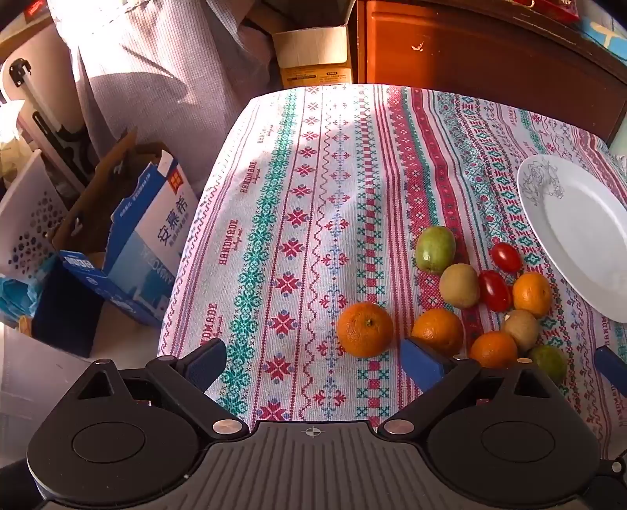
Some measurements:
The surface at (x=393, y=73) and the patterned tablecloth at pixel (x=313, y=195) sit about 229 millimeters from each other.
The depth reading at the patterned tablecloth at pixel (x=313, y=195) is 233 millimeters.
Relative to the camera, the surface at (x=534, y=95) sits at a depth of 263 millimeters.
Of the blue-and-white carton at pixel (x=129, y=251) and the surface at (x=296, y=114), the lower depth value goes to the surface at (x=296, y=114).
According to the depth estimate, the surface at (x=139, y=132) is 401 millimeters from the camera.
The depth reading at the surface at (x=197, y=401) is 69 millimeters.
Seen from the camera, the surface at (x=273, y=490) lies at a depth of 42 millimeters.
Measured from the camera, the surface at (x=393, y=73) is 304 millimeters away.
